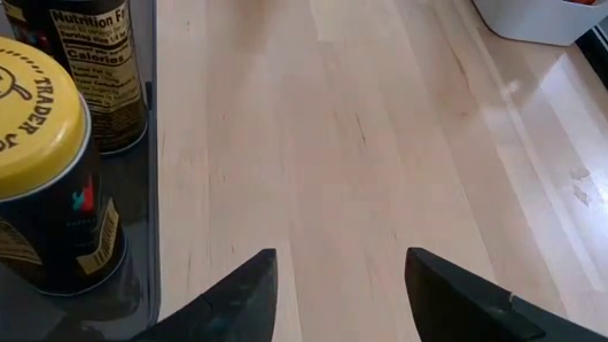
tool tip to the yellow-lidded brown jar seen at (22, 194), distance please 87 millimeters.
